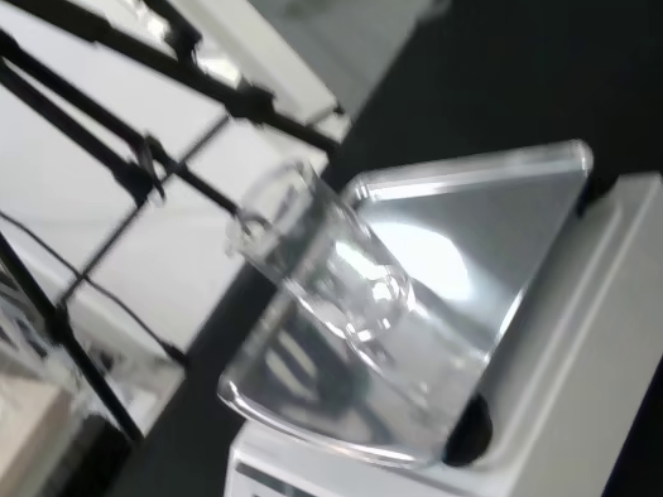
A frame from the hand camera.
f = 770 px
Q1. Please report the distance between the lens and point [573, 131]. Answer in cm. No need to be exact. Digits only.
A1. 47

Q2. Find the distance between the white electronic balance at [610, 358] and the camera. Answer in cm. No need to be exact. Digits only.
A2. 32

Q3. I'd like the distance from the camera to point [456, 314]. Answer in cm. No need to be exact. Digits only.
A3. 35

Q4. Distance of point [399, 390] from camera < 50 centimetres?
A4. Yes.

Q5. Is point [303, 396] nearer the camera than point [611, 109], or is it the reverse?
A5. point [303, 396]

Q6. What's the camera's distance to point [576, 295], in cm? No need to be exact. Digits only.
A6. 32

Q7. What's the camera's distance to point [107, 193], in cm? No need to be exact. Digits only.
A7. 249

